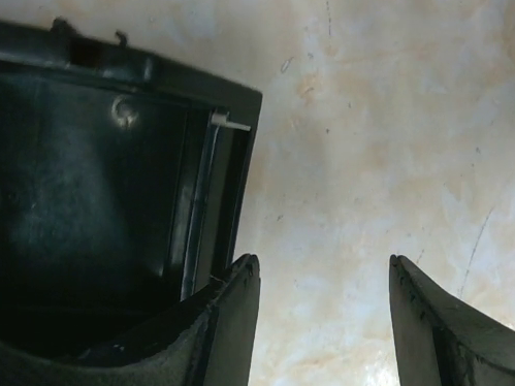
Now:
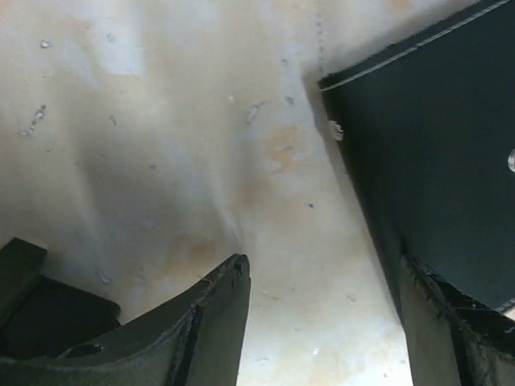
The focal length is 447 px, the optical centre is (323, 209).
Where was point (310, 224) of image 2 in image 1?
[327, 144]
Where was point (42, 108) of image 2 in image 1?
hidden
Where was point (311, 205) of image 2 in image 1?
[327, 130]
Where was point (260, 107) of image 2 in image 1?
[291, 60]
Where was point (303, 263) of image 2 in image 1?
[324, 173]
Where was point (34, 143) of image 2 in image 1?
hidden
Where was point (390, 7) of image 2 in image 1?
out of view
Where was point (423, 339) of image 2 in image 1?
on the gripper
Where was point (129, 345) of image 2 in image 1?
on the gripper
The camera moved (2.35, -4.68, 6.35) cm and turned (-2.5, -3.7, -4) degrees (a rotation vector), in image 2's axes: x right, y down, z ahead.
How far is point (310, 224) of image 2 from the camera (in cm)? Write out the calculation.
In image 1: (327, 144)
Lens distortion: small
Without the rotation = (327, 144) rotated by (2.5, 3.7, 4) degrees = (361, 125)
Parallax in y = 125 - 224 = -99 px
Pixels from centre = 125 - 209 = -84 px
Depth = (focal length * move down - pixels from centre * move ahead) / parallax = (447 * (-4.68) - (-84) * 6.35) / (-99) = (-2091.96 - (-533.4)) / (-99) = -1558.56 / (-99) = 15.7 cm
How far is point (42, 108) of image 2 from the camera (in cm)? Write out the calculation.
In image 1: hidden, so can't triangulate
Depth by eye: about 12.7 cm
